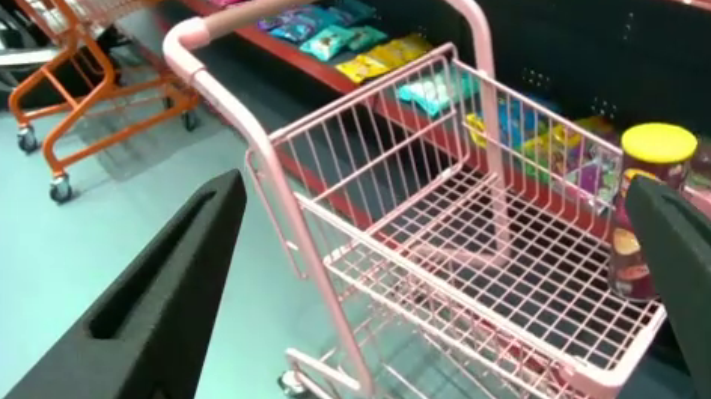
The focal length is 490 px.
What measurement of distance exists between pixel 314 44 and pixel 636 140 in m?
0.952

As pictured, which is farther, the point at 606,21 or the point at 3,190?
the point at 3,190

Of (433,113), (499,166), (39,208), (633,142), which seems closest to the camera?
(633,142)

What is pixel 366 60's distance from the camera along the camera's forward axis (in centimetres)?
121.9

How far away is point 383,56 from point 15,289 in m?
1.248

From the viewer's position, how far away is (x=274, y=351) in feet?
4.015

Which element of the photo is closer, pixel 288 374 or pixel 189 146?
pixel 288 374

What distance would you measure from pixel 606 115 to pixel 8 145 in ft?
7.063

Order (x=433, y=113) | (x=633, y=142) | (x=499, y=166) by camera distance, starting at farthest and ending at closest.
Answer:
(x=433, y=113) > (x=499, y=166) > (x=633, y=142)

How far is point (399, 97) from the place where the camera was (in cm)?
108.2

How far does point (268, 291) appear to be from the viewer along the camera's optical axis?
1350mm

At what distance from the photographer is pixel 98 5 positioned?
1.678m

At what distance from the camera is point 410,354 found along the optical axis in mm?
1138

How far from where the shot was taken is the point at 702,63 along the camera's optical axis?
0.802m

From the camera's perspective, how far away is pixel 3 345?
1361 millimetres

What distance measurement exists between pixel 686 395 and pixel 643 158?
2.508ft

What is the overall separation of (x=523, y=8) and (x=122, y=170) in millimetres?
1457

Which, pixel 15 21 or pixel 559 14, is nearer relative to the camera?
pixel 559 14

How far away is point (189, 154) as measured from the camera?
6.026 ft

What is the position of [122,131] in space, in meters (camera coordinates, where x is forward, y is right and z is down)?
(1.838, -0.825, -0.243)

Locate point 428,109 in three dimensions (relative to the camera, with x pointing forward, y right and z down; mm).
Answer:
(1026, 158, -191)

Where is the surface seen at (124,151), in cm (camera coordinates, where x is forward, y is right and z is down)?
(189.7, -84.6, -17.8)

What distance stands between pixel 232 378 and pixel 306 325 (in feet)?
0.693
